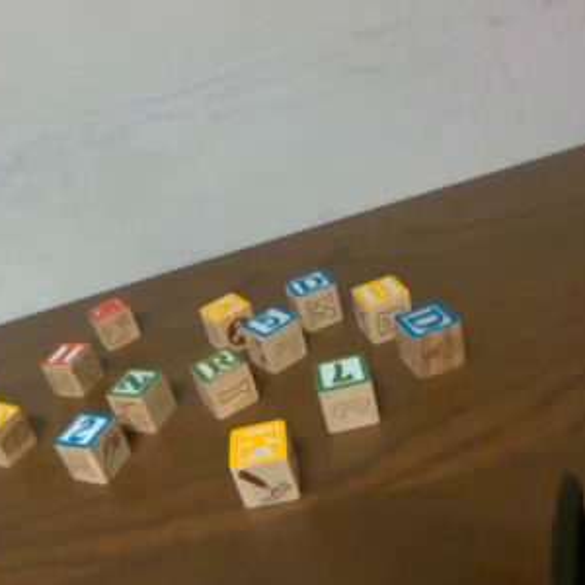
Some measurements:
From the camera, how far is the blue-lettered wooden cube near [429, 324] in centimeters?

Around 37.1 cm.

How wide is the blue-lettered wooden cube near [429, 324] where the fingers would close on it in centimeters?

Around 3.8 cm.

